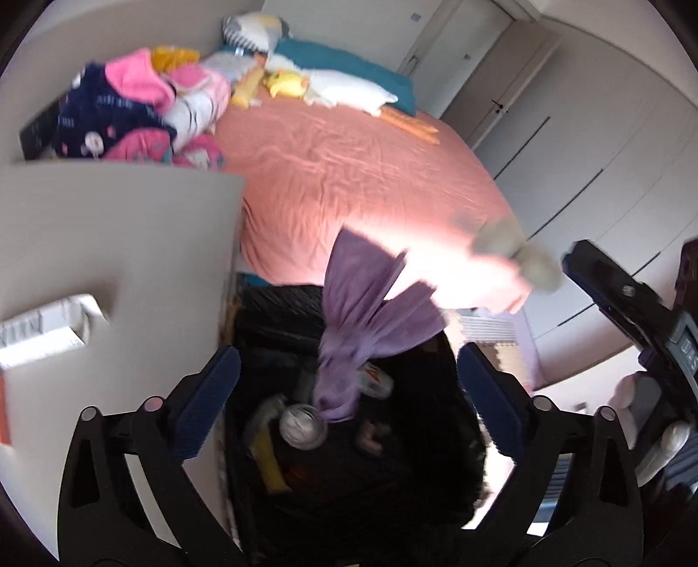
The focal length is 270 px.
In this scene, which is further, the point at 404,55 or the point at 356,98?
the point at 404,55

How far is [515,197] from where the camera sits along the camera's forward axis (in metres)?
1.905

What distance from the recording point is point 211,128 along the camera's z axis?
26.98 inches

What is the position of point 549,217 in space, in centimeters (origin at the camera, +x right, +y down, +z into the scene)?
(151.6, -45.3, 158.7)

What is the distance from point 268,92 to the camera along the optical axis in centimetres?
103.0

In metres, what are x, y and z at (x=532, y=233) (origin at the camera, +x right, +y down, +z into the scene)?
(1.445, -0.351, 1.741)

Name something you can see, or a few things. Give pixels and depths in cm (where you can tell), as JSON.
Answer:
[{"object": "white box", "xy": [43, 323]}, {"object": "grey desk", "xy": [108, 244]}, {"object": "salmon sheet", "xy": [349, 175], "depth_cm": 89.3}, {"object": "knotted purple bag", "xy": [367, 323], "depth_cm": 12.4}, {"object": "metal can", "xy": [304, 424], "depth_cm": 41.2}, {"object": "black-lined trash bin", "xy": [279, 318], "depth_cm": 36.5}]

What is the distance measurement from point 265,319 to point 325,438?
25.2cm

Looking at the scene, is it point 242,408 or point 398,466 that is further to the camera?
point 398,466

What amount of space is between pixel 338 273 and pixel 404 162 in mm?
1124

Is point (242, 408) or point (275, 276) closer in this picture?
point (242, 408)

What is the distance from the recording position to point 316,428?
41.7 cm

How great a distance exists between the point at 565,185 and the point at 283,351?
7.042 ft

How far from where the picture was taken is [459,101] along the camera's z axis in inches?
94.89

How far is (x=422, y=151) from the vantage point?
1273 millimetres

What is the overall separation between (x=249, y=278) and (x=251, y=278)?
0.59 inches

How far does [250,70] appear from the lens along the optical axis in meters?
0.965

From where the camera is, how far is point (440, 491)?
0.334 m
